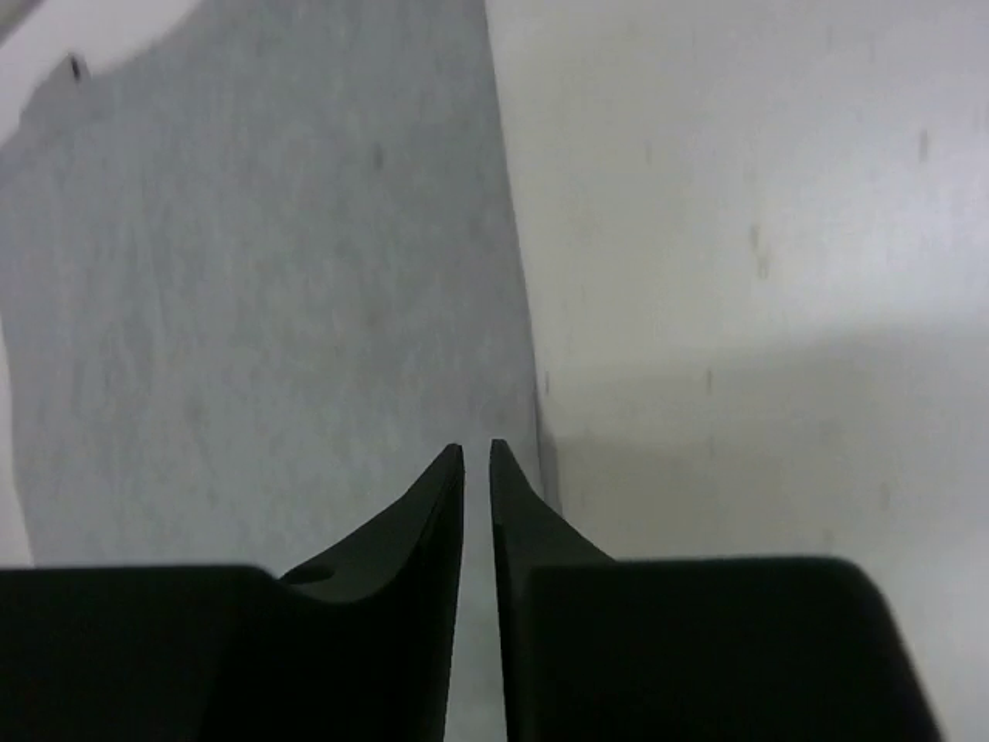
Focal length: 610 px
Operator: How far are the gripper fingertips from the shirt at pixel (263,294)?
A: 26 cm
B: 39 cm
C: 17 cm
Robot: C: 17 cm
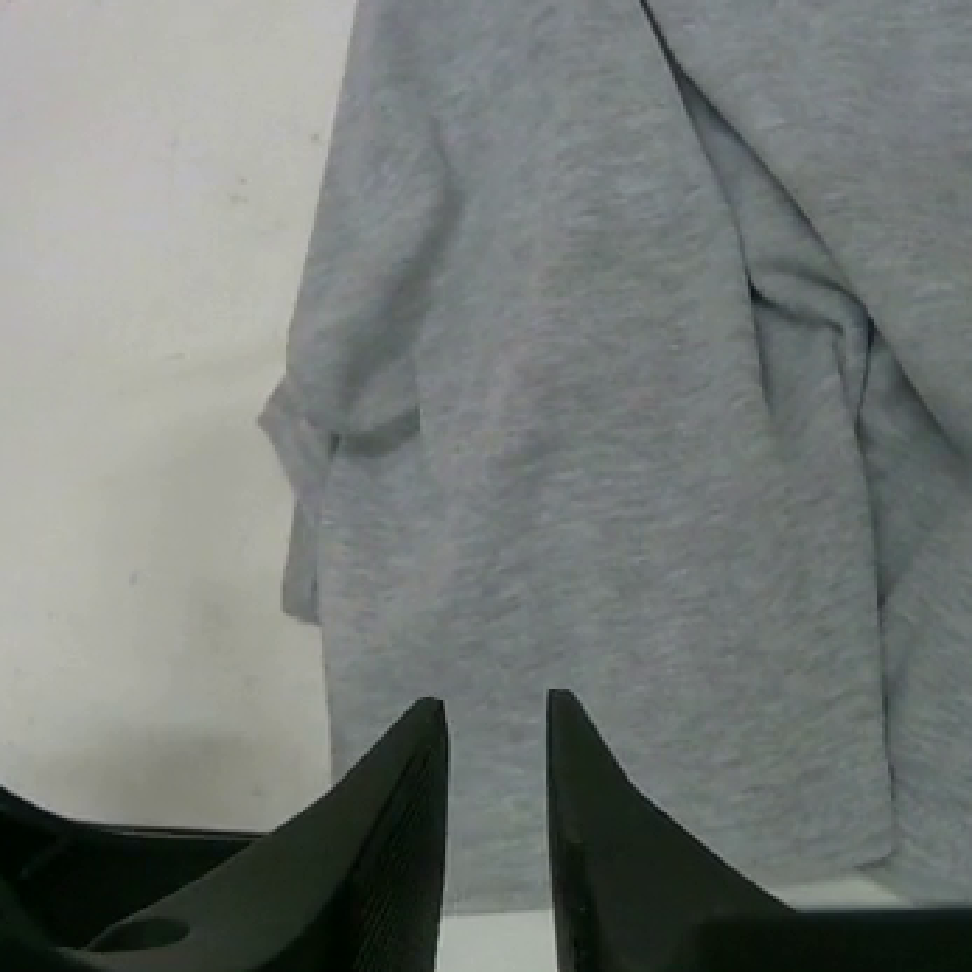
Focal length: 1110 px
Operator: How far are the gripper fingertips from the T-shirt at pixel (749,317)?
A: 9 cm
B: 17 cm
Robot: B: 17 cm
